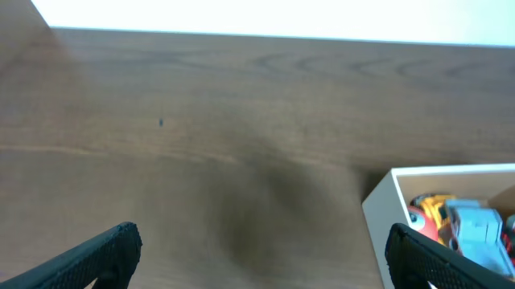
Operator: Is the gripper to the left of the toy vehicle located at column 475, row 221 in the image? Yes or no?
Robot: yes
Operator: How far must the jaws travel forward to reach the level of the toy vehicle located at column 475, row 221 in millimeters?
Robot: 143 mm
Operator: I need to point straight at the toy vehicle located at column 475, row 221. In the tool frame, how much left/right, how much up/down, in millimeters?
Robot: right: 232 mm, then down: 124 mm
